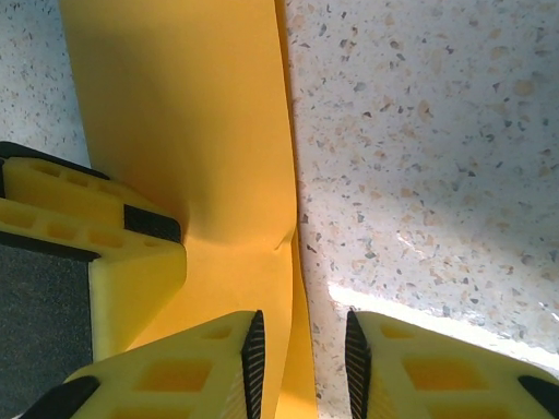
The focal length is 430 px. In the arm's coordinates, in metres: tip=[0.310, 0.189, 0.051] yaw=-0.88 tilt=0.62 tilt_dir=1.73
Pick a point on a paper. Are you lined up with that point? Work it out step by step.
Paper: pixel (174, 46)
Where the gripper would land, going straight down: (379, 268)
Gap right in the image ≈ -0.078 m
Gap up in the image ≈ 0.070 m
Image right, in the arm's axes = (cos(yaw), sin(yaw)) = (cos(-0.88), sin(-0.88)) = (0.637, -0.771)
Image up, in the arm's axes = (-sin(yaw), cos(yaw)) = (0.771, 0.637)
Move = gap right × image right + gap up × image up = -0.078 × (0.637, -0.771) + 0.070 × (0.771, 0.637) = (0.004, 0.105) m
Target = tip + move = (0.310, 0.189) + (0.004, 0.105) = (0.314, 0.294) m
Distance to move = √(0.004² + 0.105²) = 0.105 m
Lined up (within 0.02 m)? 0.105 ≥ 0.02, so no
